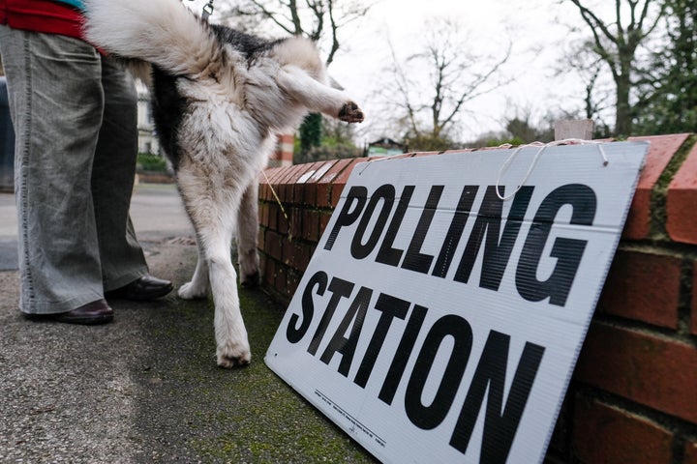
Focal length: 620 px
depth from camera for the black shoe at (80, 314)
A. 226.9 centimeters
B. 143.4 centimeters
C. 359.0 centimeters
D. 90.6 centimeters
B
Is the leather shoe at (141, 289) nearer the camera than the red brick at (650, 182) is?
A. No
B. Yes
A
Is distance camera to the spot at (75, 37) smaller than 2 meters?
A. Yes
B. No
A
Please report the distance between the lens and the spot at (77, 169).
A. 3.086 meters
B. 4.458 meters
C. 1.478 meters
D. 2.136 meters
C
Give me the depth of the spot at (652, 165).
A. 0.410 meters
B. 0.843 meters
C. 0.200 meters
B
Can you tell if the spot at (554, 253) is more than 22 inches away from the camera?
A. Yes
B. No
A
